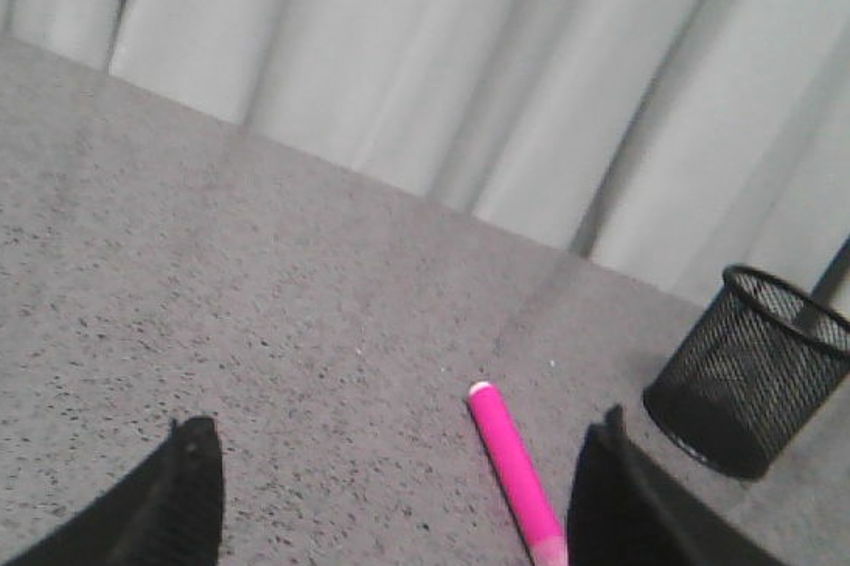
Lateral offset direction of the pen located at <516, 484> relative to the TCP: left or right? right
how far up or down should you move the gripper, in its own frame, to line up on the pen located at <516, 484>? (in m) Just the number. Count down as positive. 0.139
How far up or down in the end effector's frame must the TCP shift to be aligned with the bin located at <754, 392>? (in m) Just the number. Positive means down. 0.141
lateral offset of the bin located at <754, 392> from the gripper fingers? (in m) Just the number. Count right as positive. 0.191
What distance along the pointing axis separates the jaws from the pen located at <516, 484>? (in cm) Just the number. 18.0
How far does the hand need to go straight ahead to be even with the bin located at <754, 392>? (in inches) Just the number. 10.3
